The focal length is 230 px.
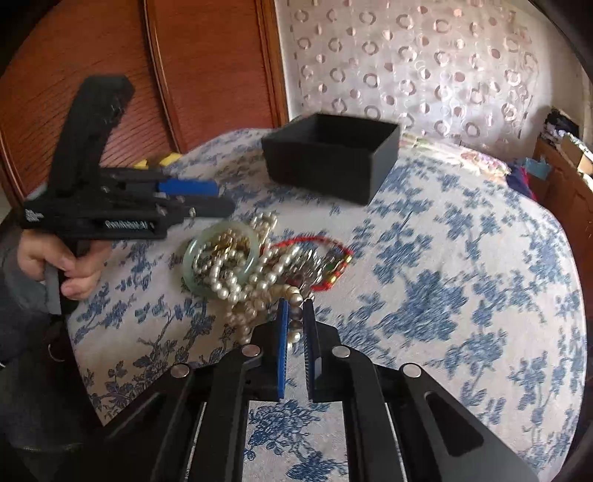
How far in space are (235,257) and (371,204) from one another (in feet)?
0.46

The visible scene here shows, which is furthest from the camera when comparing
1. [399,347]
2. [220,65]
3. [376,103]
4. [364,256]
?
[376,103]

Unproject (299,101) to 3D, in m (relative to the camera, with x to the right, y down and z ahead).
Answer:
(0.041, -1.548, 2.008)

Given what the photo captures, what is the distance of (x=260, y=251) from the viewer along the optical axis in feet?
0.58

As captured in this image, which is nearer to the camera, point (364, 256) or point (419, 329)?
point (419, 329)

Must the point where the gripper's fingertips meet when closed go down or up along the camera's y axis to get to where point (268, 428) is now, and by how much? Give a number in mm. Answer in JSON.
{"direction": "down", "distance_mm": 62}

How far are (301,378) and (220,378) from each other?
0.07m

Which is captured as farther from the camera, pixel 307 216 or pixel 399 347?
pixel 307 216

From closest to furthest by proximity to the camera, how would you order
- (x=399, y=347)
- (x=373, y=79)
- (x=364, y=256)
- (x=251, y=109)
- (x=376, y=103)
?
(x=399, y=347) < (x=364, y=256) < (x=251, y=109) < (x=373, y=79) < (x=376, y=103)

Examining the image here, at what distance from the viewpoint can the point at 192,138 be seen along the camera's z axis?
873 millimetres

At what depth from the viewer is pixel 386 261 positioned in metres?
0.17

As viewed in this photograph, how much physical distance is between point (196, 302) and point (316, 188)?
163 mm

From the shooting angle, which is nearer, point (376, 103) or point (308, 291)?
point (308, 291)

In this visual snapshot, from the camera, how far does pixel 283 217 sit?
0.719 feet

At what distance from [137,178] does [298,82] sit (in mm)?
2357

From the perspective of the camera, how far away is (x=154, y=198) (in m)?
0.13

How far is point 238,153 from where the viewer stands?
1.172ft

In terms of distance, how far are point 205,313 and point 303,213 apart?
12.8 cm

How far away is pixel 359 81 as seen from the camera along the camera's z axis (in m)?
1.58

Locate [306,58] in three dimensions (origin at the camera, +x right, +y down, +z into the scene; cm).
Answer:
(10.9, -184.3, 161.7)

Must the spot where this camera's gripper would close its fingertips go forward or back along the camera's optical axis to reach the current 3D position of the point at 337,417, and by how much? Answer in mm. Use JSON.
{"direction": "back", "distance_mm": 30}

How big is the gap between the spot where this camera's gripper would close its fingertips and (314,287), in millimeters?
32

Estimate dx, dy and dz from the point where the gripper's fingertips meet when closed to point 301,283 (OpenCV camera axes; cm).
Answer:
(0.3, -1.4, 2.3)

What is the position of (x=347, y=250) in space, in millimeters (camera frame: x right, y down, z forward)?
(41, 0, 178)

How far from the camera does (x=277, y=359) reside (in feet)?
0.25

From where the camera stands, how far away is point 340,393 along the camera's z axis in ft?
0.22

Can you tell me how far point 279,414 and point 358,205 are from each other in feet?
0.63
